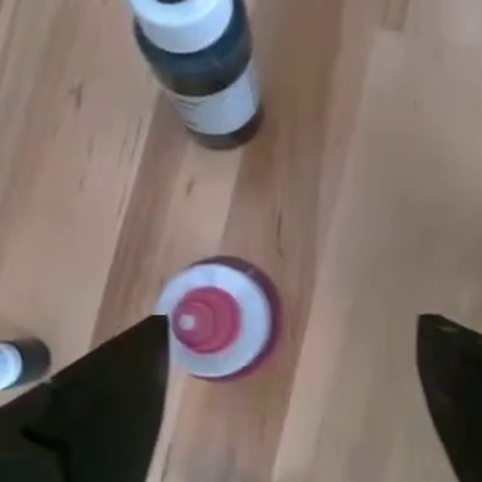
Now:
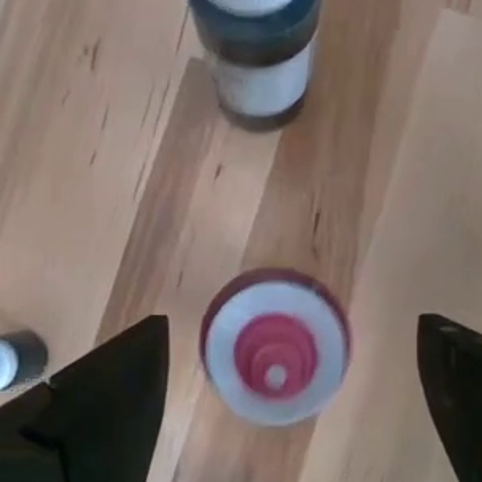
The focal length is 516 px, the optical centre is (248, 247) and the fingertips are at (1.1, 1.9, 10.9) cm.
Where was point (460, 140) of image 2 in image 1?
[402, 142]
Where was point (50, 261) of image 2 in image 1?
[48, 276]
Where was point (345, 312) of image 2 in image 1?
[309, 302]
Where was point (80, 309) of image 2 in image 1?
[75, 315]
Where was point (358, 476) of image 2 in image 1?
[330, 449]
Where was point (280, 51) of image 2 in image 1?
[220, 81]
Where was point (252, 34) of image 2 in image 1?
[193, 69]
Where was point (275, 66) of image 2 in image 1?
[219, 93]
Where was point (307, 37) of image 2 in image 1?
[240, 67]
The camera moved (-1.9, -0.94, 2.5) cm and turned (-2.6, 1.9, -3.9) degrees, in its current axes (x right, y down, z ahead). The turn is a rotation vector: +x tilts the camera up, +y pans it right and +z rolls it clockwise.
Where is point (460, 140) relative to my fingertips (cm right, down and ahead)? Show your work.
Match in image 1: (402, 142)
Lens distortion: small
With the camera's turn undone = (402, 142) rotated by (2.6, -1.9, 3.9) degrees = (393, 129)
Parallax in x = 393 - 460 = -67 px
Pixels from centre = 393 - 248 = 145 px
Depth = (focal length * move right - pixels from centre * move ahead) / parallax = (516 * (-1.9) - 145 * 2.5) / (-67) = (-980.4 - 362.5) / (-67) = -1342.9 / (-67) = 20.0 cm
Right of the camera = (x - centre x) * depth / focal length = (460 - 248) * 20.0 / 516 = 8.2 cm
Down from the camera = (y - centre y) * depth / focal length = (140 - 247) * 20.0 / 516 = -4.1 cm
From the fingertips = (right, down, depth) - fingertips = (8.2, -4.1, 20.0) - (1.1, 1.9, 10.9) = (7.1, -6.0, 9.1) cm
Between the fingers? no
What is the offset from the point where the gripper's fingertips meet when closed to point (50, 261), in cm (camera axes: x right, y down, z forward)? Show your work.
Match in image 1: (48, 276)
Lens distortion: small
With the camera's turn undone = (48, 276) rotated by (2.6, -1.9, 3.9) degrees = (28, 238)
Parallax in y = 238 - 261 = -23 px
Pixels from centre = 238 - 247 = -9 px
Depth = (focal length * move down - pixels from centre * move ahead) / parallax = (516 * (-0.94) - (-9) * 2.5) / (-23) = (-485.04 - (-22.5)) / (-23) = -462.54 / (-23) = 20.1 cm
Right of the camera = (x - centre x) * depth / focal length = (50 - 248) * 20.1 / 516 = -7.7 cm
Down from the camera = (y - centre y) * depth / focal length = (261 - 247) * 20.1 / 516 = 0.5 cm
From the fingertips = (right, down, depth) - fingertips = (-7.7, 0.5, 20.1) - (1.1, 1.9, 10.9) = (-8.8, -1.4, 9.2) cm
Between the fingers? no
